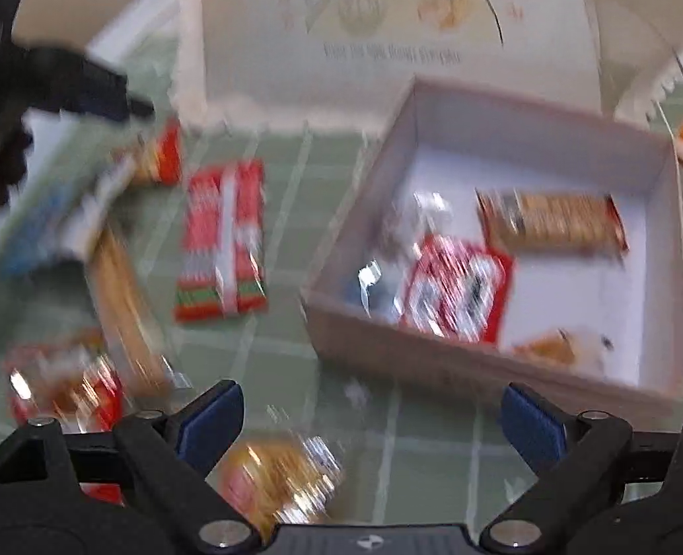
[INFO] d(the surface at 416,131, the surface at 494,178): 7 cm.
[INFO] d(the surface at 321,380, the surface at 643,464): 22 cm.
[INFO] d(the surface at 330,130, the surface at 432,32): 12 cm.
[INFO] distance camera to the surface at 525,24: 34 cm.
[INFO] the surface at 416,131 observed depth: 36 cm.
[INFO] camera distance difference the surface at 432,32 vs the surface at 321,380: 8 cm.
